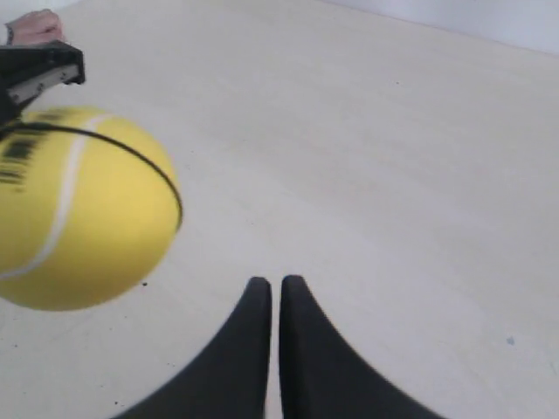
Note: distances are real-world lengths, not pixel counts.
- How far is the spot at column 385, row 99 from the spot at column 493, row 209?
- 0.181 meters
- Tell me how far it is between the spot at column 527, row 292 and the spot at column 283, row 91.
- 0.332 meters
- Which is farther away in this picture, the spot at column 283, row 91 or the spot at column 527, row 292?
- the spot at column 283, row 91
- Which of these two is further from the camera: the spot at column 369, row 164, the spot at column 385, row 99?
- the spot at column 385, row 99
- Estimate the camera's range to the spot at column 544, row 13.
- 0.475 meters
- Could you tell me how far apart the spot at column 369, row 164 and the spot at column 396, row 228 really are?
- 0.080 meters
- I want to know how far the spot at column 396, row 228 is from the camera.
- 0.339 meters
